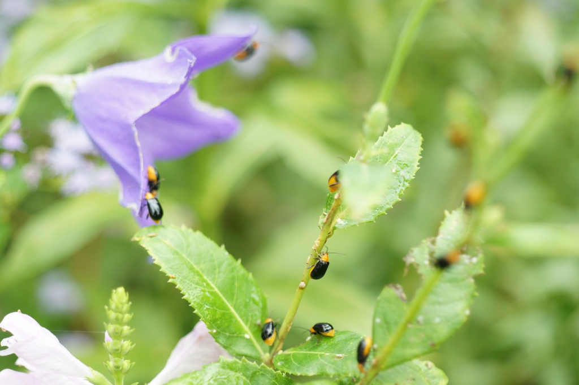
### How far does the camera sit from the serrated green leaf @ (436,301) in cm? Roughly is fine. Digits only.
18

### What is the distance between pixel (71,93) and pixel (171,56), measured point to point in cm? Roughly is fine. Digits only.
4

### distance from camera to the green stem @ (306,274) in cm? Roughly is fine. Digits only.
20

